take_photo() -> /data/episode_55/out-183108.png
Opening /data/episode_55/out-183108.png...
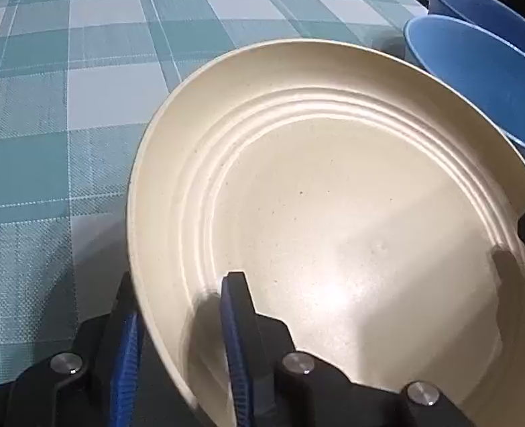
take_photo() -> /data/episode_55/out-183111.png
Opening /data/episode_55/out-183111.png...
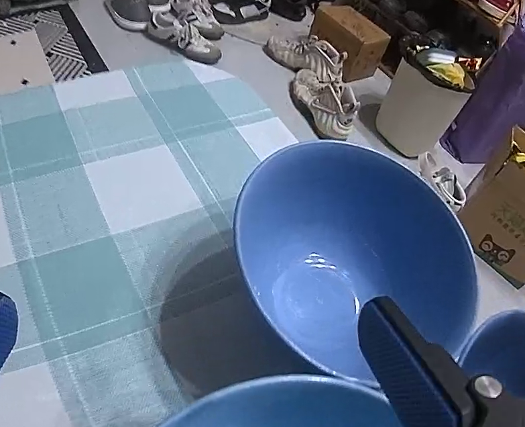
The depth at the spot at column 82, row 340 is 275 millimeters.
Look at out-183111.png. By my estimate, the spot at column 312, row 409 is 219 millimeters from the camera.
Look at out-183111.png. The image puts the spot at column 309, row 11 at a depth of 1968 millimeters.
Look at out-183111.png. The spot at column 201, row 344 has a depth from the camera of 303 millimeters.
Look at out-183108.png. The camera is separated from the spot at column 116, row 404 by 75 millimeters.
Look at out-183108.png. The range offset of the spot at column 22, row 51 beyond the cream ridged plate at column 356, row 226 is 152 millimeters.
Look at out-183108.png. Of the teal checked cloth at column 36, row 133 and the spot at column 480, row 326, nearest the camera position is the spot at column 480, row 326.
